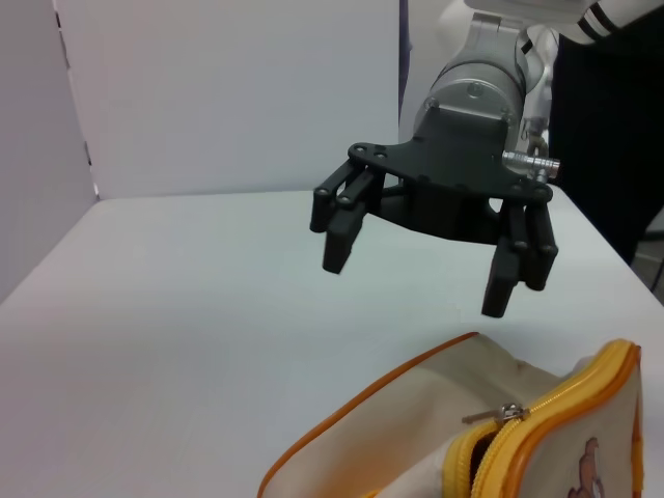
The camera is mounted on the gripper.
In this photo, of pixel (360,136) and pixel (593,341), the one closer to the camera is pixel (593,341).
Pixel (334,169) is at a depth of 85 cm.
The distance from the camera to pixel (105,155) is 83 cm.
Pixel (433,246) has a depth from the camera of 68 cm.
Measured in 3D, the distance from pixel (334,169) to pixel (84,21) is 36 cm.
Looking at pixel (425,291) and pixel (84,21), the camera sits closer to pixel (425,291).
